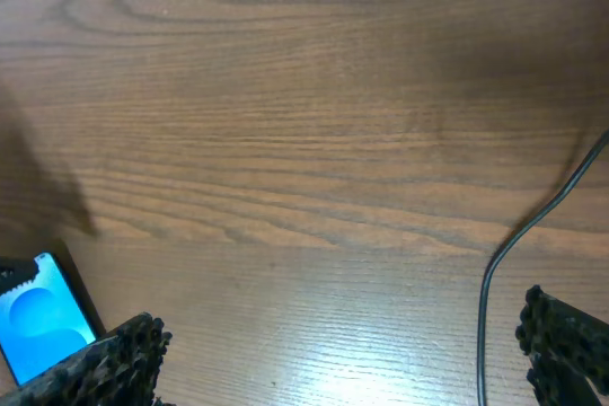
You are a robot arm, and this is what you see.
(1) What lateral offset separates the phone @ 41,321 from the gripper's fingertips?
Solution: Just about 28.2 cm to the left.
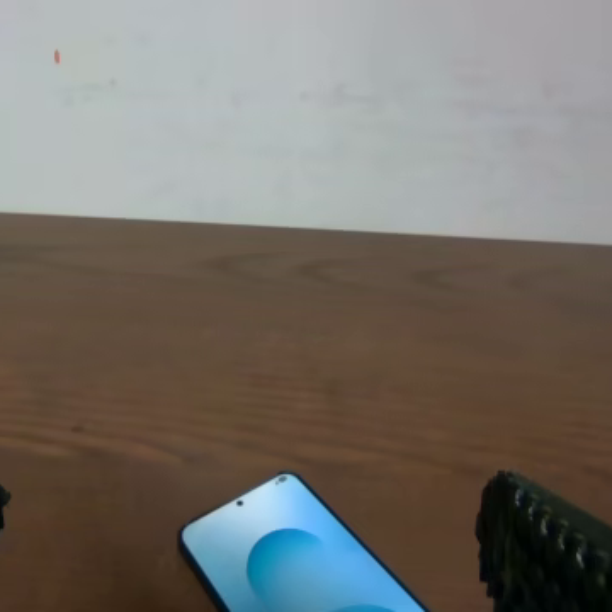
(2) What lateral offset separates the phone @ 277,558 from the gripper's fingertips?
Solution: Just about 1.9 cm to the right.
